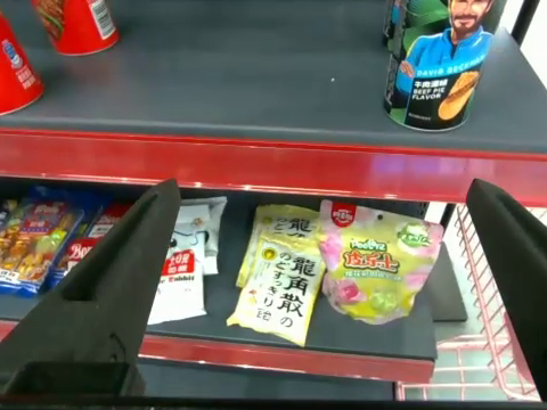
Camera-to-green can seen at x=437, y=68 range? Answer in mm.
236mm
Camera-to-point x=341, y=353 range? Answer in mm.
582mm
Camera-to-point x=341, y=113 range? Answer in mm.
290mm
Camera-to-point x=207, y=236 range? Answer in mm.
710mm
